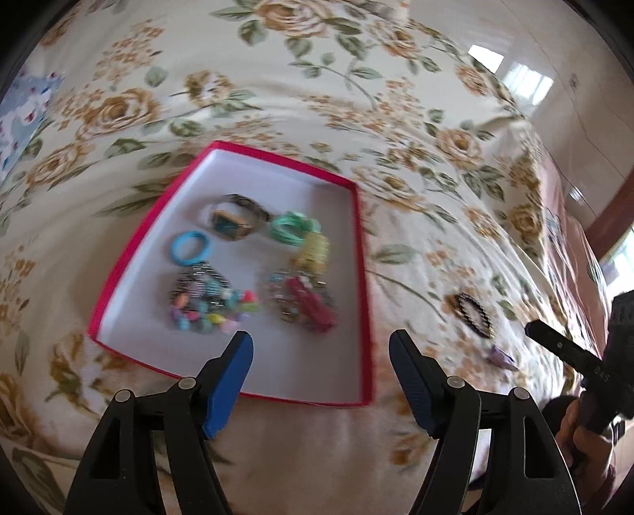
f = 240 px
distance the spot at pixel <494, 254> and the spot at pixel <217, 138>
[millimeters] Number only.
=> 558
distance the spot at pixel <484, 441> and the spot at pixel <142, 131>
[millimeters] Number only.
=> 659
distance the spot at pixel <339, 339> and the spot at pixel <155, 309>
[millimeters] Number only.
=> 161
The spot at pixel <494, 254> or the spot at pixel <155, 309>: which one is nearer the camera?
=> spot at pixel <155, 309>
I'm trying to tell which is farther from the camera, the spot at pixel <419, 262> or the spot at pixel <484, 441>.
=> spot at pixel <419, 262>
What's the camera-distance offset of the spot at pixel <217, 138> beyond the spot at pixel <339, 339>, in millimeters? Number only.
=> 121
